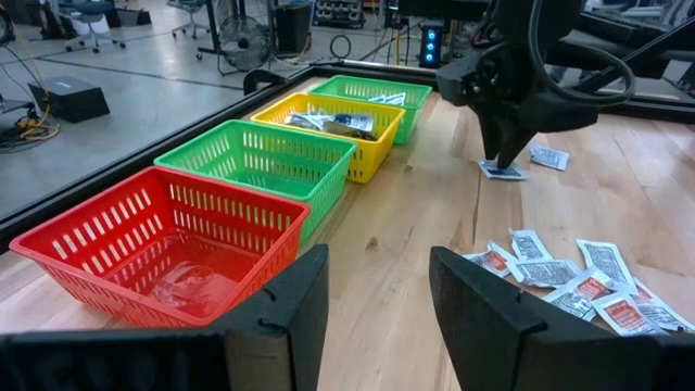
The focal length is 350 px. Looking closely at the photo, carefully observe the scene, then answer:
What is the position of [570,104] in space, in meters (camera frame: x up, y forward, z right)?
(0.086, 0.317, 0.201)

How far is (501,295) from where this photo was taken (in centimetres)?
7.3

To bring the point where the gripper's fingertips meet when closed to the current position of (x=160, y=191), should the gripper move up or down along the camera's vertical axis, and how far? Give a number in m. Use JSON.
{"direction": "up", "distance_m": 0.026}

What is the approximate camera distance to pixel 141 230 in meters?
0.302

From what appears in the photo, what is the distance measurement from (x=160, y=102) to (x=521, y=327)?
3.402 m

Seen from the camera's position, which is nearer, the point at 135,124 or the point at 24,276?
the point at 24,276

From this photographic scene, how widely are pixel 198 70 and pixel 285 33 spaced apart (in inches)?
49.07

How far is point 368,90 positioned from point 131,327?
480mm

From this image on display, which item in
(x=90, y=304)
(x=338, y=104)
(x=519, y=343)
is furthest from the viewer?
(x=338, y=104)

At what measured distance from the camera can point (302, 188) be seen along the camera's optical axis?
404mm

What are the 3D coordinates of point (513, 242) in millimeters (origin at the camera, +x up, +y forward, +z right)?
(-41, 329, 153)

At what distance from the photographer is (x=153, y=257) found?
0.977ft

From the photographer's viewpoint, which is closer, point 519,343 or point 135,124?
point 519,343

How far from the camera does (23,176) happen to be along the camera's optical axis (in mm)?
1971

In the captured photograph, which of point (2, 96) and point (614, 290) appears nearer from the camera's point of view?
point (614, 290)

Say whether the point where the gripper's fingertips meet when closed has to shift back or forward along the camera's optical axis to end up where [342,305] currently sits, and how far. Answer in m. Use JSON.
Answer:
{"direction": "forward", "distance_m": 0.157}

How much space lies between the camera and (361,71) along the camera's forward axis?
816 mm

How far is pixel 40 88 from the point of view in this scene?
2629 millimetres

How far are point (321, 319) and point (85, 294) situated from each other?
0.763 feet

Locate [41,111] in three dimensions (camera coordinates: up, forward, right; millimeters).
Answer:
(670, 2641, -2348)

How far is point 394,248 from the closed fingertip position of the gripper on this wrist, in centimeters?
21.6

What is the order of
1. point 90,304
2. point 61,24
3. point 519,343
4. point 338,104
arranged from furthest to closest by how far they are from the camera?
point 61,24, point 338,104, point 90,304, point 519,343

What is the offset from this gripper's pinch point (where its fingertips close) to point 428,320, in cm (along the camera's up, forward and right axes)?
(-7.0, 14.7, 4.7)

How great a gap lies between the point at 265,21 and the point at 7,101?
8.749 ft

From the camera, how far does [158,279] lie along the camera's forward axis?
0.281 meters

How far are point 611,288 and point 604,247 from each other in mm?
64

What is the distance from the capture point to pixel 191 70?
3.689 metres
